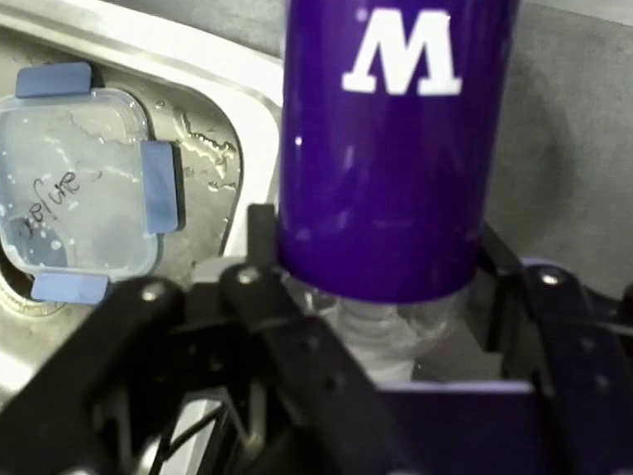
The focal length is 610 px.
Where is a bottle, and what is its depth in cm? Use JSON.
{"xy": [397, 144], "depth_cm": 12.1}
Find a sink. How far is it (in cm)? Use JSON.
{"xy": [96, 20], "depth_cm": 37.1}
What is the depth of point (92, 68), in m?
0.53
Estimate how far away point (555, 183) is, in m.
0.30
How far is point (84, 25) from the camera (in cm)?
37.4
